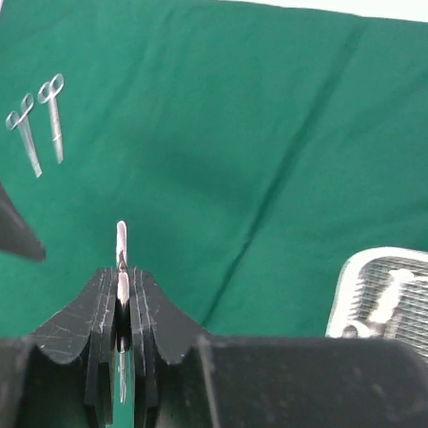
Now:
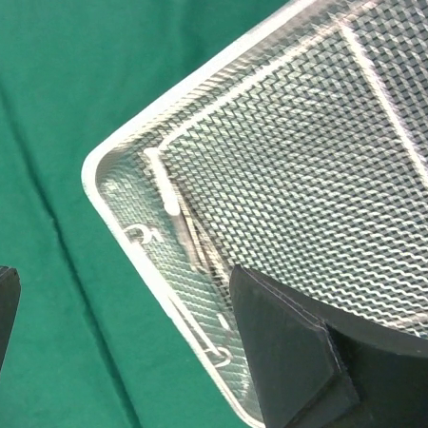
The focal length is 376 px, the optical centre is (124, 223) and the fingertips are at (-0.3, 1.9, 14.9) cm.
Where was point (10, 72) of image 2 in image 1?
[336, 112]
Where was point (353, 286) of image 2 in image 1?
out of view
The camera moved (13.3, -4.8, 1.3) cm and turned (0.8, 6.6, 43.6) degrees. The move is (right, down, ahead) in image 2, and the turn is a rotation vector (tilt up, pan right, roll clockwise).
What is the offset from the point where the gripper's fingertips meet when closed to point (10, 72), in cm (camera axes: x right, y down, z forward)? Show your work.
Match in image 1: (336, 112)
Lens distortion: small
With the camera's turn undone = (336, 112) rotated by (-0.8, -6.6, -43.6) degrees = (161, 26)
Parallax in x = 161 - 10 = 151 px
Pixels from centre = 161 - 124 = 37 px
Depth = (focal length * move right - pixels from centre * move ahead) / parallax = (376 * 13.3 - 37 * 1.3) / 151 = (5000.8 - 48.1) / 151 = 4952.7 / 151 = 32.8 cm
Right of the camera = (x - centre x) * depth / focal length = (10 - 124) * 32.8 / 376 = -9.9 cm
Down from the camera = (y - centre y) * depth / focal length = (72 - 223) * 32.8 / 376 = -13.2 cm
From the fingertips = (right, down, depth) - fingertips = (-9.9, -13.2, 32.8) - (-0.3, 1.9, 14.9) = (-9.6, -15.1, 17.9) cm
Would closing now pinch that exact spot? no
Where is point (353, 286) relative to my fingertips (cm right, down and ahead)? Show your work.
Match in image 1: out of view, so can't triangulate
Depth by eye: about 27.9 cm
Right of the camera: about 17.2 cm
Down from the camera: about 4.8 cm
From the fingertips = (right, down, depth) - fingertips = (17.2, 4.8, 27.9) - (-0.3, 1.9, 14.9) = (17.5, 2.9, 13.0) cm
Would closing now pinch that exact spot? no
